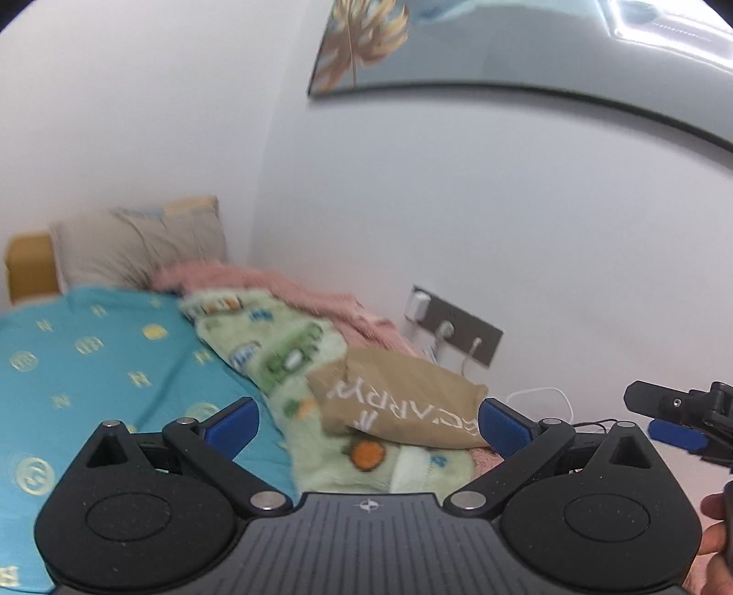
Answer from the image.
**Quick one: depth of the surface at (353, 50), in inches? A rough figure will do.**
34

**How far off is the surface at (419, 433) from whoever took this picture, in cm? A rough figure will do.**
44

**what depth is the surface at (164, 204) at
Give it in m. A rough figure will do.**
1.15

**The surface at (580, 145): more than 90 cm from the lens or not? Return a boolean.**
False

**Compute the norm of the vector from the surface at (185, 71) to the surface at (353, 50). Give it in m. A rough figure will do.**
0.70

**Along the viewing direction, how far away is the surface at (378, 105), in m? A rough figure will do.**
0.87

